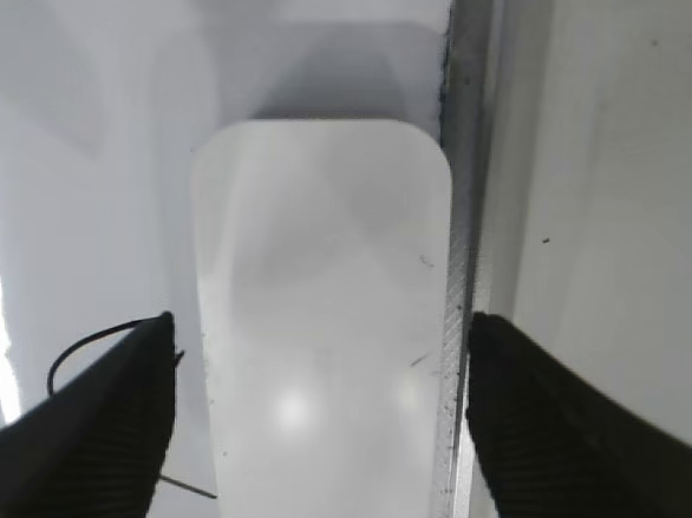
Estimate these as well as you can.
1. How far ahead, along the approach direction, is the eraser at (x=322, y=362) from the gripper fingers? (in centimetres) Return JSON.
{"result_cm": 2.3}
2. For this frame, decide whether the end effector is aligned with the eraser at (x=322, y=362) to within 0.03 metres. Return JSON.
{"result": true}
